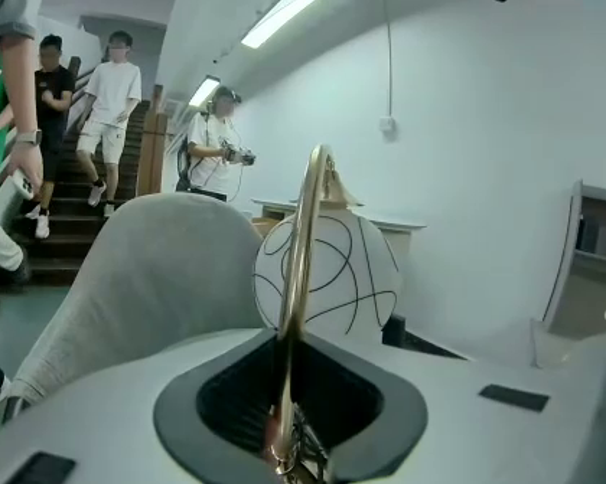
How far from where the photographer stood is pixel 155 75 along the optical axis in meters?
2.28

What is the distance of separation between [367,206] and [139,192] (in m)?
1.54

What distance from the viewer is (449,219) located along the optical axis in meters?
1.06

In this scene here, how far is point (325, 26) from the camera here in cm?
152.2

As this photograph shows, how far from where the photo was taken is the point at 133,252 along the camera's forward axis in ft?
0.87

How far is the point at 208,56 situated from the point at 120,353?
3352 mm

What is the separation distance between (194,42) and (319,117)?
1878 mm

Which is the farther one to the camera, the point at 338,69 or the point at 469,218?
the point at 338,69

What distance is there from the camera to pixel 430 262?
45.34 inches

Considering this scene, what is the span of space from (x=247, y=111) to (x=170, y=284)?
3.18 meters

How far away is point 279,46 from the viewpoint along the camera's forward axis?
2004 millimetres

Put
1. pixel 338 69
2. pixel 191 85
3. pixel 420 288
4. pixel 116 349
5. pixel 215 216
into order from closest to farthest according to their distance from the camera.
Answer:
pixel 116 349, pixel 215 216, pixel 420 288, pixel 338 69, pixel 191 85

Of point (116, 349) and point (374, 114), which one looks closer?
point (116, 349)

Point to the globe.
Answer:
(329, 274)

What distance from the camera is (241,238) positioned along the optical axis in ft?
1.37

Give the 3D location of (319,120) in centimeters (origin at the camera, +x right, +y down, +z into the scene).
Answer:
(16.1, -105.2, 172.3)

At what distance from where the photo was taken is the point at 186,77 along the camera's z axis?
2.54 m

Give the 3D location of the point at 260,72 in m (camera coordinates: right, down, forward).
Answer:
(-0.539, -2.320, 2.439)
